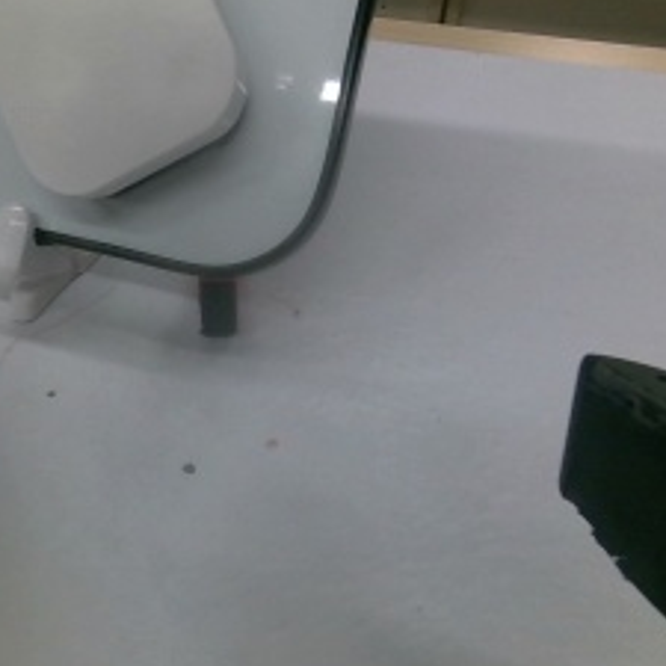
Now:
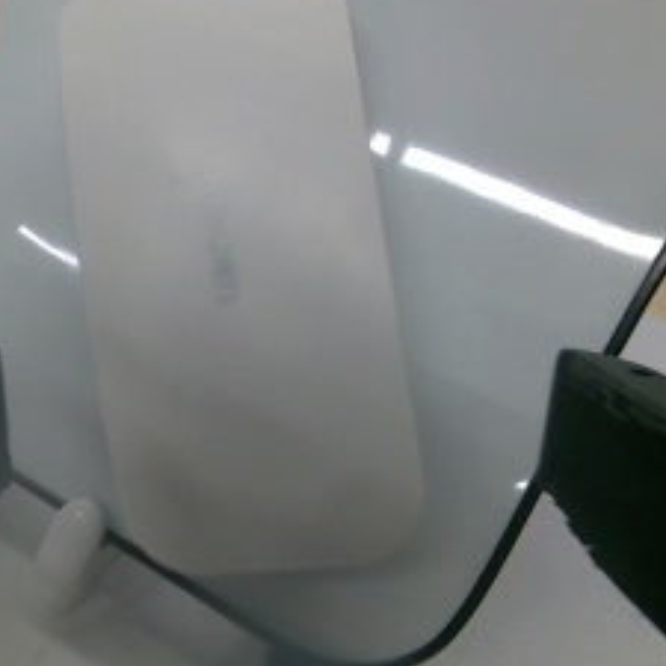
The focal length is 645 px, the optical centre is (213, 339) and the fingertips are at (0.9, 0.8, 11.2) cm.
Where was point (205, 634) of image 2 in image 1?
[153, 313]
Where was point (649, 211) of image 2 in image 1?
out of view
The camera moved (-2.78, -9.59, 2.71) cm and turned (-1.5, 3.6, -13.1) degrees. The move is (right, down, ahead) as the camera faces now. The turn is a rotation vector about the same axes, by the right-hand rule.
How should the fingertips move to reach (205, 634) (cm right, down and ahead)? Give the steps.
Match in image 1: (153, 313)
Lens distortion: small
Without the rotation = (153, 313) rotated by (1.5, -3.6, 13.1) degrees = (122, 278)
Disparity in y = 278 - 634 = -356 px
Pixels from centre = 278 - 339 = -61 px
Depth = (focal length × move down - pixels from centre × move ahead) / disparity = (645 × (-9.59) - (-61) × 2.71) / (-356) = (-6185.55 - (-165.31)) / (-356) = -6020.24 / (-356) = 16.9 cm
Right of the camera = (x - centre x) × depth / focal length = (205 - 213) × 16.9 / 645 = -0.2 cm
Down from the camera = (y - centre y) × depth / focal length = (634 - 339) × 16.9 / 645 = 7.7 cm
Offset = (right, down, depth) - fingertips = (-0.2, 7.7, 16.9) - (0.9, 0.8, 11.2) = (-1.1, 6.9, 5.7) cm
If I closed now, would that point be between the fingertips? no
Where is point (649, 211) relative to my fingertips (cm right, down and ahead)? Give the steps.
Match in image 1: out of view, so can't triangulate
Estimated depth ≈ 12.9 cm
Right of the camera = (x - centre x) × depth / focal length = (649 - 213) × 12.9 / 645 = 8.7 cm
Down from the camera = (y - centre y) × depth / focal length = (211 - 339) × 12.9 / 645 = -2.6 cm
Offset = (right, down, depth) - fingertips = (8.7, -2.6, 12.9) - (0.9, 0.8, 11.2) = (7.8, -3.4, 1.7) cm
If I closed now, would that point be between the fingertips? no
